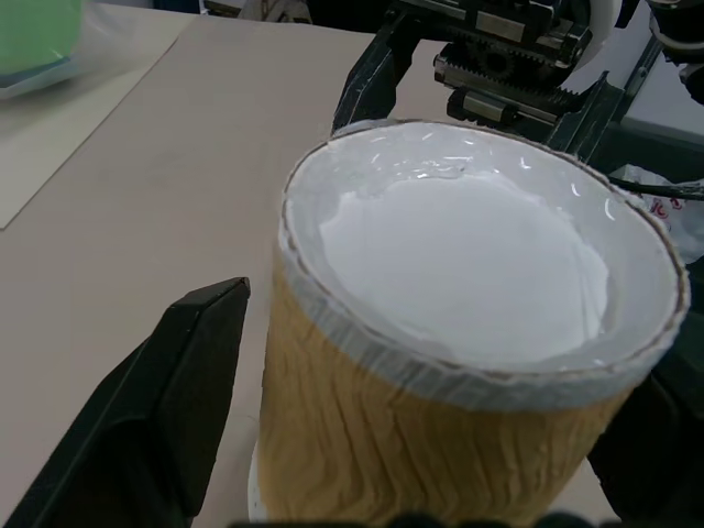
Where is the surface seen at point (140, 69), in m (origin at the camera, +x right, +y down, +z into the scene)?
(-0.225, -0.207, 0.456)

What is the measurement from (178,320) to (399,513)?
0.146ft

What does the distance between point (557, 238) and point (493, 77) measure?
5.03 inches

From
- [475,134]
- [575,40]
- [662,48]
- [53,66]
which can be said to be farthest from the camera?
[53,66]

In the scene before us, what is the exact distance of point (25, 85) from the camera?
1.194 feet

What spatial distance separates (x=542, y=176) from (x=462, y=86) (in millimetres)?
120

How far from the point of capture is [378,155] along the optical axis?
0.267 feet

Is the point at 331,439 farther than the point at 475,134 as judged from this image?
No

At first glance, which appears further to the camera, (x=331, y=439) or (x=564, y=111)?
(x=564, y=111)

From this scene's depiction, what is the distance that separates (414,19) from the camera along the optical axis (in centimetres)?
16.5

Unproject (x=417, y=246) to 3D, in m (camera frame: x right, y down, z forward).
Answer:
(0.010, -0.003, 0.070)

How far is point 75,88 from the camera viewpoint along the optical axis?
41.2 cm

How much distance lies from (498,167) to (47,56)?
42.3 centimetres

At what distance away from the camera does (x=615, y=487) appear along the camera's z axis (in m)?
0.07

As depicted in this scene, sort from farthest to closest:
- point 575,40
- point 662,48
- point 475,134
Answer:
point 662,48 > point 575,40 > point 475,134

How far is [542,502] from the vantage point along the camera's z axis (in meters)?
0.07

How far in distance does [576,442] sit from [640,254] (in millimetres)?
31

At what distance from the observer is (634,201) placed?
7.7 centimetres

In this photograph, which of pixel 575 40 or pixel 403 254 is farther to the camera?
pixel 575 40

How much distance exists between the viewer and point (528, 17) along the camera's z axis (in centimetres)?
14.6

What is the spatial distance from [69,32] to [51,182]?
0.16 m

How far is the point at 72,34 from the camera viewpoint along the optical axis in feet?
1.24

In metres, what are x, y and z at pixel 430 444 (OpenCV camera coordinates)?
(0.010, 0.024, 0.058)
